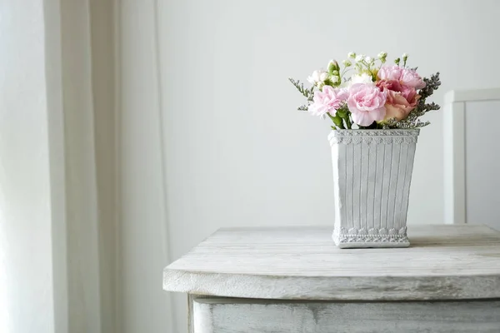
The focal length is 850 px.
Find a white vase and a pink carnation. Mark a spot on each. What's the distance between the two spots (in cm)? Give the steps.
White vase: pixel (372, 186), depth ≈ 114.3 cm
Pink carnation: pixel (401, 76), depth ≈ 111.8 cm
Gap across the image ≈ 14.9 cm
Depth gap = 114.3 - 111.8 = 2.5 cm
Straight-line distance = sqrt(gap across the image^2 + depth gap^2) = sqrt(14.9^2 + 2.5^2) = 15.1 cm
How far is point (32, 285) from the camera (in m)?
1.28
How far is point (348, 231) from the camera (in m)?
1.15
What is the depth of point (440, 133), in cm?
158.5
